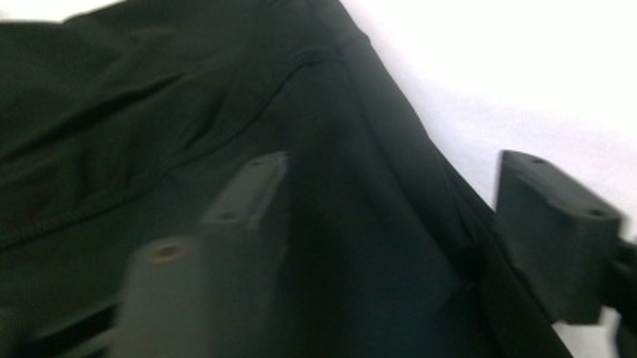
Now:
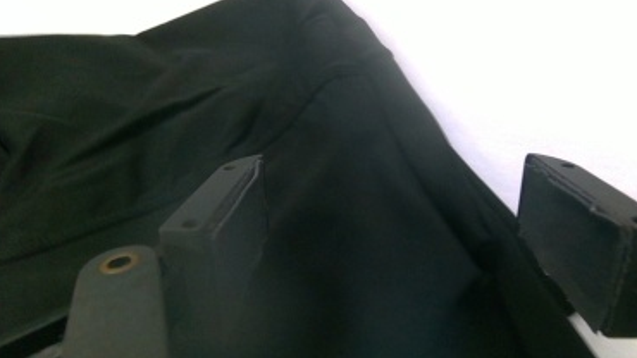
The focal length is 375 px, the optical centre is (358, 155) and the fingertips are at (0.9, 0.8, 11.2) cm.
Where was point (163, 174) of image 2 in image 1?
[115, 173]
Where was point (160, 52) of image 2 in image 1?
[118, 33]
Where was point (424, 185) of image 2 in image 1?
[402, 184]
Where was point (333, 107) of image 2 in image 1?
[304, 98]
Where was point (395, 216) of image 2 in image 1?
[371, 216]
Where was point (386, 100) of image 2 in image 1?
[363, 90]
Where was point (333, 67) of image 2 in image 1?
[304, 53]
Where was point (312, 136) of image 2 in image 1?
[281, 130]
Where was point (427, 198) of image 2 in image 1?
[406, 200]
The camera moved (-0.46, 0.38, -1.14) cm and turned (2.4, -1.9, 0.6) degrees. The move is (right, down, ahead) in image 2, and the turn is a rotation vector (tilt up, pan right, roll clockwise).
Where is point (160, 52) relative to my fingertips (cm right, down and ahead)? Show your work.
Same point in image 1: (118, 33)
Lens distortion: small, but there's too little parallax to triangulate reliably
Depth by eye ≈ 22.1 cm
Right of the camera = (x - centre x) × depth / focal length = (160 - 358) × 22.1 / 375 = -11.7 cm
Down from the camera = (y - centre y) × depth / focal length = (52 - 155) × 22.1 / 375 = -6.1 cm
Offset = (right, down, depth) - fingertips = (-11.7, -6.1, 22.1) - (0.9, 0.8, 11.2) = (-12.6, -6.9, 10.9) cm
Between the fingers? no
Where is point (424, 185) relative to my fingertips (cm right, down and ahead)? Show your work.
Same point in image 1: (402, 184)
Lens distortion: small
Corrected for the turn = (402, 184) rotated by (-2.4, 1.9, -0.6) degrees = (415, 199)
Shift in y = 199 - 185 = 14 px
Pixels from centre = 199 - 155 = 44 px
Depth = (focal length × move down - pixels from centre × move ahead) / shift = (375 × 0.38 - 44 × (-1.14)) / 14 = (142.5 - (-50.16)) / 14 = 192.66 / 14 = 13.8 cm
Right of the camera = (x - centre x) × depth / focal length = (424 - 358) × 13.8 / 375 = 2.4 cm
Down from the camera = (y - centre y) × depth / focal length = (185 - 155) × 13.8 / 375 = 1.1 cm
Offset = (right, down, depth) - fingertips = (2.4, 1.1, 13.8) - (0.9, 0.8, 11.2) = (1.5, 0.3, 2.6) cm
Between the fingers? no
